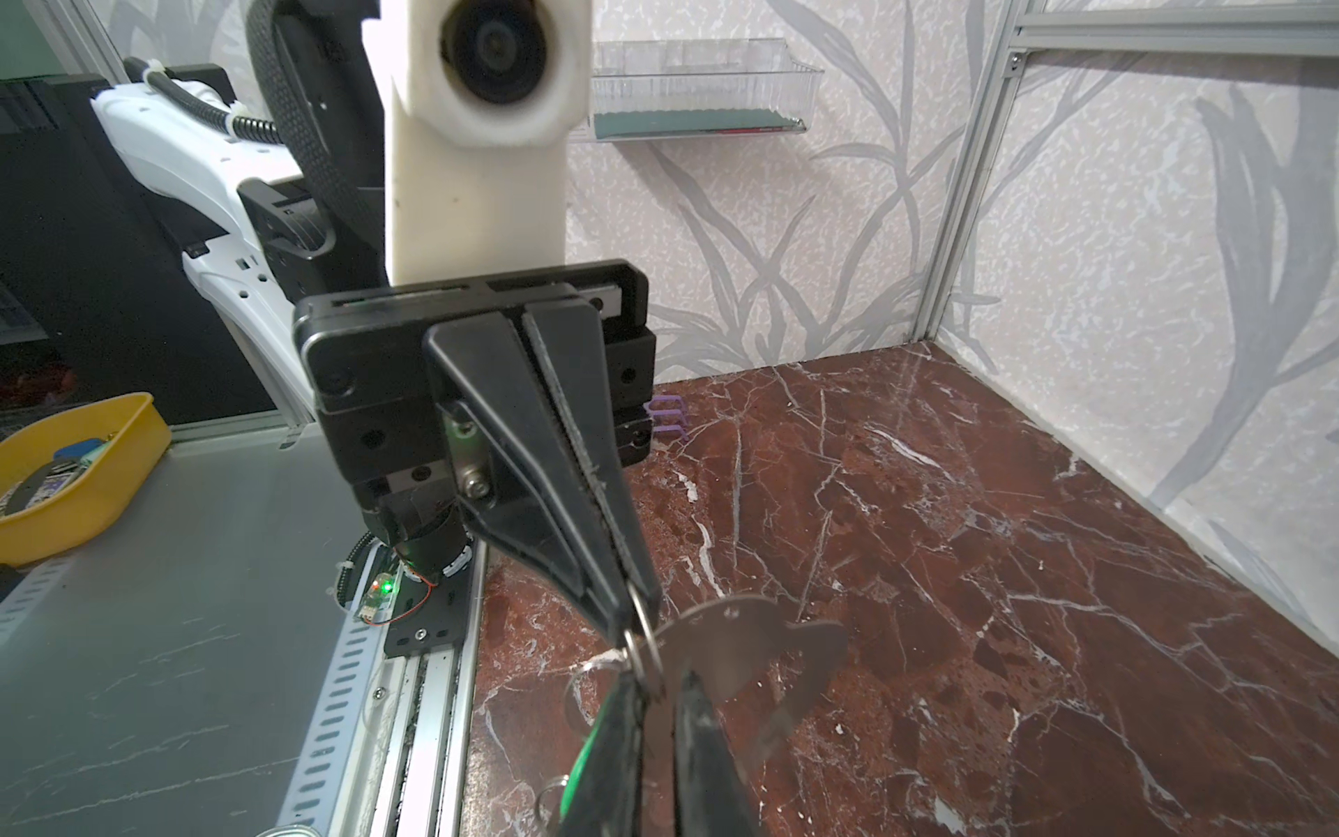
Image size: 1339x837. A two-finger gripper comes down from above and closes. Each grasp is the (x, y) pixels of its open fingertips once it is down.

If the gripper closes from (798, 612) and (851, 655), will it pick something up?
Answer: Yes

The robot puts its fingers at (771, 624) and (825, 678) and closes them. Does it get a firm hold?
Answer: Yes

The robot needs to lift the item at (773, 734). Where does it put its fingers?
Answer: [[775, 618], [846, 668]]

